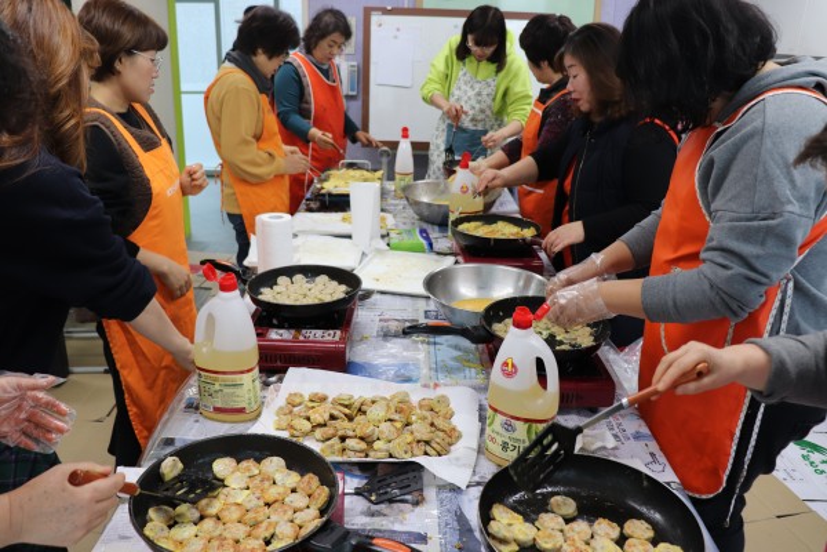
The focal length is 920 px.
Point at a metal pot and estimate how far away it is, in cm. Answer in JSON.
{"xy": [477, 287], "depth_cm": 237.1}
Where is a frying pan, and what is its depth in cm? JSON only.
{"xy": [507, 312], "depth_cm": 202.5}
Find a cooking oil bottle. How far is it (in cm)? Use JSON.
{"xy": [520, 391], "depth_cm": 158.1}
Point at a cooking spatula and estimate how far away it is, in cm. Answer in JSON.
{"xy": [568, 438], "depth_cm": 154.3}
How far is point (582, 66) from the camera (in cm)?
258.7
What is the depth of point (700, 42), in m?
1.69
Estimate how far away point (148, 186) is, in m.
2.27
